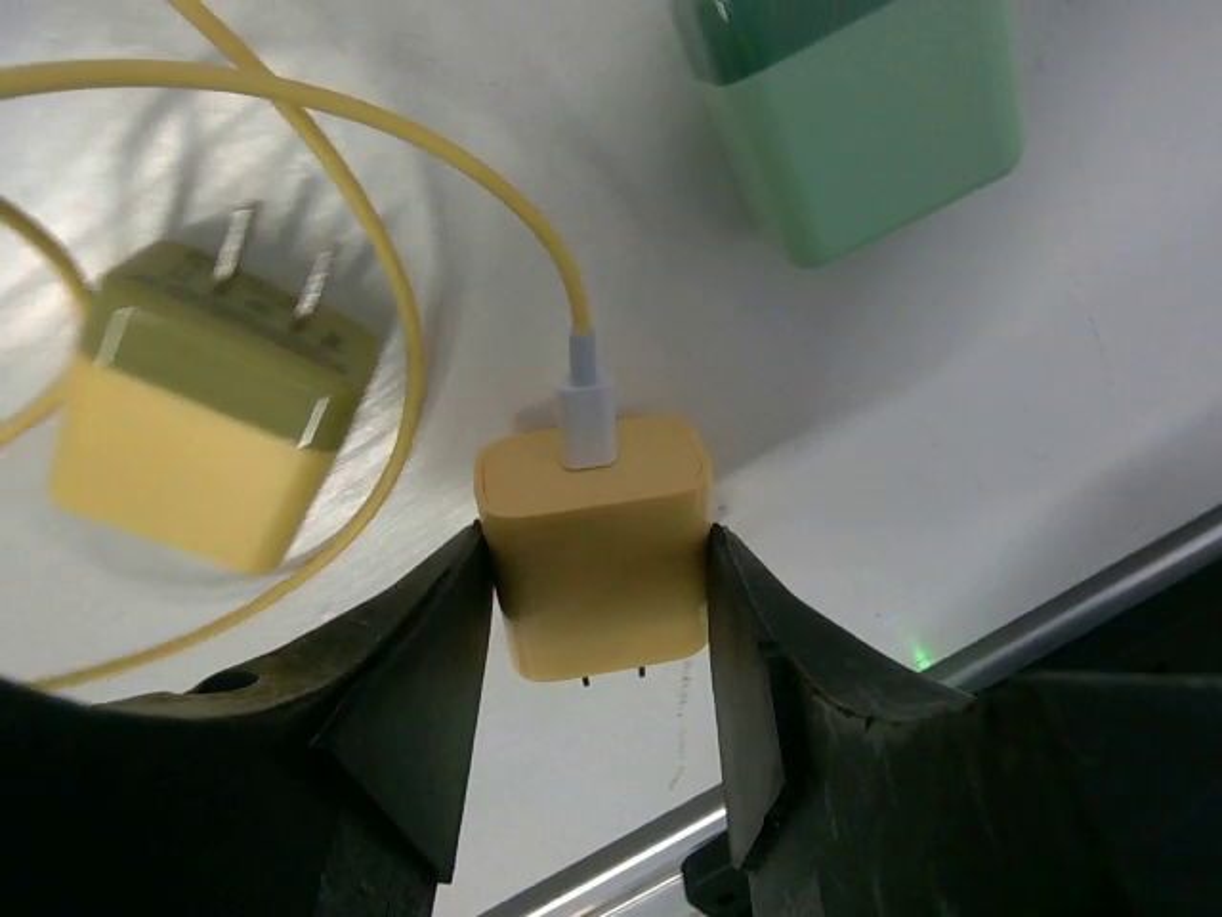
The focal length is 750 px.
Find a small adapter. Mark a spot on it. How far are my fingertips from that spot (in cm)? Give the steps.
Where the fingertips would meet: pixel (599, 548), depth ≈ 14.9 cm
Small adapter: pixel (218, 383), depth ≈ 11.4 cm
Ahead = object depth − fingertip depth = 11.4 − 14.9 = -3.5 cm
Right of the fingertips ≈ -5.7 cm
Down from the fingertips ≈ -2.9 cm
Distance = √(ahead² + right² + down²) = √((-3.5)² + (-5.7)² + (-2.9)²) = 7.3 cm
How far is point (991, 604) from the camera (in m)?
0.20
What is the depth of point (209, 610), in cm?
16.6
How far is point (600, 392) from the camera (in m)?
0.13
